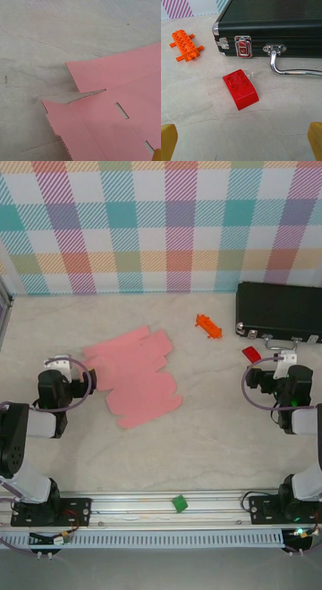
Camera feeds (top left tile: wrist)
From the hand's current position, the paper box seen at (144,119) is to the right.
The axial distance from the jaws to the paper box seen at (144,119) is 0.080 metres.
